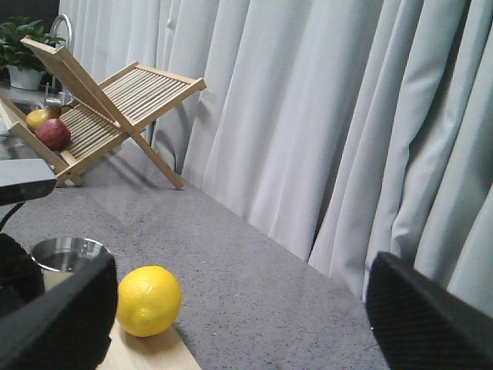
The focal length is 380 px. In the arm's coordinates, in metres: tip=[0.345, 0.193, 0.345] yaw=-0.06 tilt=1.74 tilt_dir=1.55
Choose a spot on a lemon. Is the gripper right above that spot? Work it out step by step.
Lemon: at (148, 301)
Where the gripper would land: below the image
Error right in the image ~ -0.063 m
Error up in the image ~ 0.214 m
Image right, in the arm's axes = (cos(yaw), sin(yaw)) = (cos(-0.06), sin(-0.06)) = (0.998, -0.060)
Image up, in the arm's axes = (-sin(yaw), cos(yaw)) = (0.060, 0.998)
Move = error right * image right + error up * image up = -0.063 * (0.998, -0.060) + 0.214 * (0.060, 0.998) = (-0.050, 0.217) m
New position = tip + move = (0.345, 0.193) + (-0.050, 0.217) = (0.295, 0.410) m
Length of the move = sqrt((-0.050)**2 + 0.217**2) = 0.223 m
Lined up (within 0.02 m)? 0.223 >= 0.02, so no
